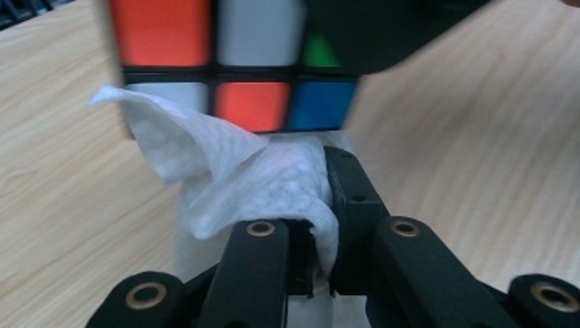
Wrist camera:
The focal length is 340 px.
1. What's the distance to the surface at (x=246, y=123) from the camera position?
Somewhere near 73 millimeters.
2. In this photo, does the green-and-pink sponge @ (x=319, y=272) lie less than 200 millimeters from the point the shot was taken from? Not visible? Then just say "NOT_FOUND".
NOT_FOUND
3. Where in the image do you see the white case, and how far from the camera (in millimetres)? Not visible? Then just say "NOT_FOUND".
NOT_FOUND
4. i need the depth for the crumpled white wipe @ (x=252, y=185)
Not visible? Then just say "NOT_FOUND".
Around 85 millimeters.
